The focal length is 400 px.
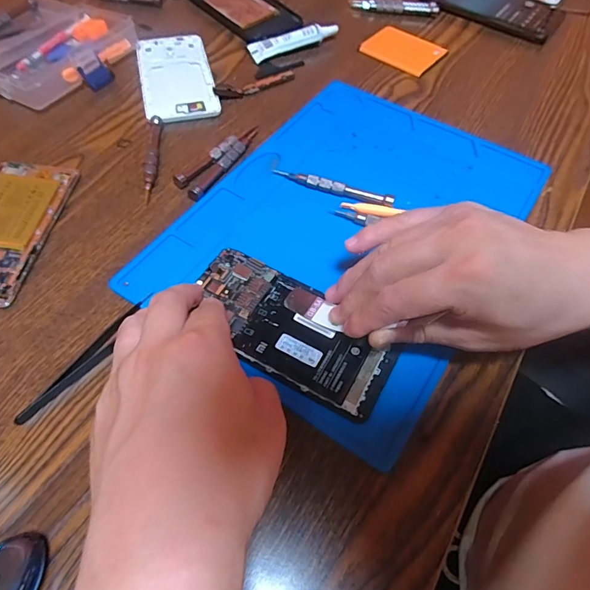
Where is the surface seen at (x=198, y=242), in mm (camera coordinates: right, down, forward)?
(-76, -40, 318)

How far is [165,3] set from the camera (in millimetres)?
535

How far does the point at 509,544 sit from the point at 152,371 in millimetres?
317

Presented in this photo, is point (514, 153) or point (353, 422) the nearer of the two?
point (353, 422)

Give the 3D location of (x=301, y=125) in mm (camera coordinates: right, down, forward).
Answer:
(5, -160, 403)

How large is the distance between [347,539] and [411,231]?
17.9 centimetres

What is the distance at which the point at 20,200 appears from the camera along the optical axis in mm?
320

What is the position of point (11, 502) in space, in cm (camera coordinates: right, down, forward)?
(-15.8, 11.5, 20.5)

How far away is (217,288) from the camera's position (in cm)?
28.6

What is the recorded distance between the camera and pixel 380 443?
0.233 m

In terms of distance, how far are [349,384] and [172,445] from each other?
13.3 centimetres

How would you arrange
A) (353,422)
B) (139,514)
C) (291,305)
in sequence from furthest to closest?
1. (291,305)
2. (353,422)
3. (139,514)

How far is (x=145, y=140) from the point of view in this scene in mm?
376

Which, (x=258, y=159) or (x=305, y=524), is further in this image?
(x=258, y=159)

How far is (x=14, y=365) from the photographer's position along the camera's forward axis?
25.0 cm

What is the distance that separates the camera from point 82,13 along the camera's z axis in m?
0.470

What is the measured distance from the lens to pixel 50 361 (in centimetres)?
25.3

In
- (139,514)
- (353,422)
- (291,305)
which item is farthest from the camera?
(291,305)

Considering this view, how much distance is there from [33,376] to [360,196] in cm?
27.8

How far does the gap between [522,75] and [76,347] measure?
1.698 ft

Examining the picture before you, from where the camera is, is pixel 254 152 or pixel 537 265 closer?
pixel 537 265

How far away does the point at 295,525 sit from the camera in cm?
21.1

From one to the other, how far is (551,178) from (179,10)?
47.4 cm
